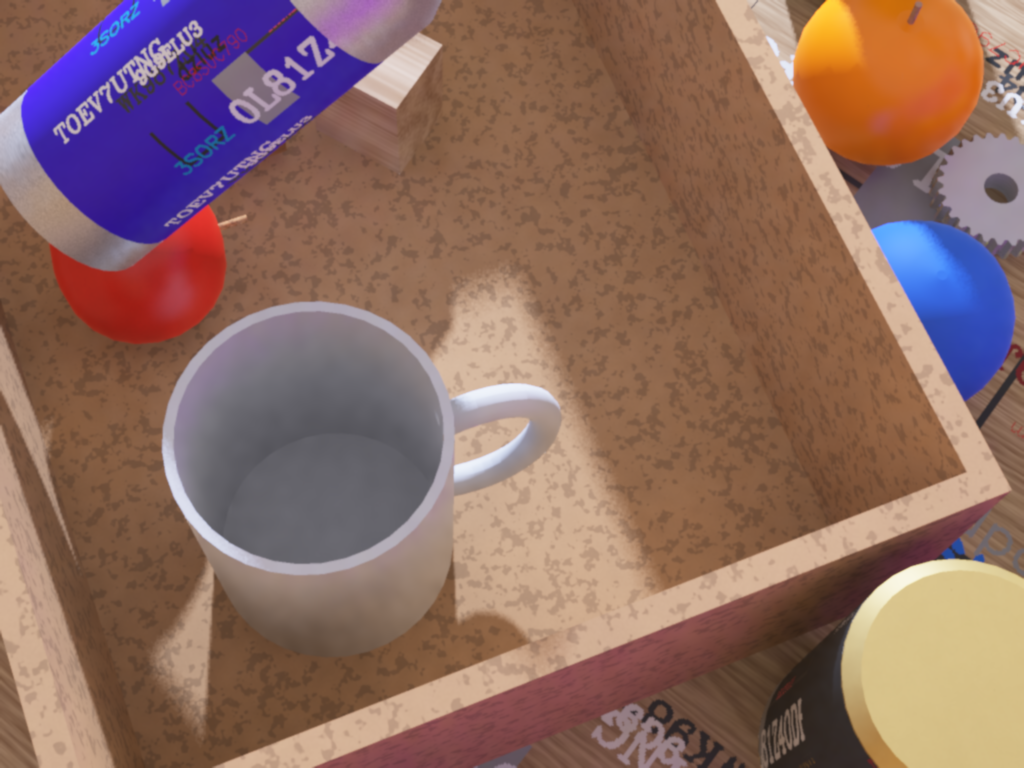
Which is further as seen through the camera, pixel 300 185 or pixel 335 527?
pixel 300 185

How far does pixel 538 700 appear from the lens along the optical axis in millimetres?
422

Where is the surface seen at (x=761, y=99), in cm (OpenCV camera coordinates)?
(7.5, -8.5, 46.0)

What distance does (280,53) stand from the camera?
16.23 inches

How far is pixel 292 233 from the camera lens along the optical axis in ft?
1.846

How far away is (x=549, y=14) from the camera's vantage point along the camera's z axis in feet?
1.978

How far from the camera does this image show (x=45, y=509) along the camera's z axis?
474 mm

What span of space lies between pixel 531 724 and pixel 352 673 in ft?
0.241

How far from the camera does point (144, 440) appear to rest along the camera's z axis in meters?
0.530

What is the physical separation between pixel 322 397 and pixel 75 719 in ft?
0.466

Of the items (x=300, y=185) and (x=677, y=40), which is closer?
(x=677, y=40)

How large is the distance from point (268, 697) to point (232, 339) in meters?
0.132

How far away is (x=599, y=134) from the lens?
0.584 metres

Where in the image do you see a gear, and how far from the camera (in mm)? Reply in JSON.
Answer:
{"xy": [970, 196], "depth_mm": 570}

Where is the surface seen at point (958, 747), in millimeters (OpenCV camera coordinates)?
(112, 91, 384)

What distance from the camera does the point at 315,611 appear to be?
1.462 feet

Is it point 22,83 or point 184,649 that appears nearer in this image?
point 184,649

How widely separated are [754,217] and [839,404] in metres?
0.067
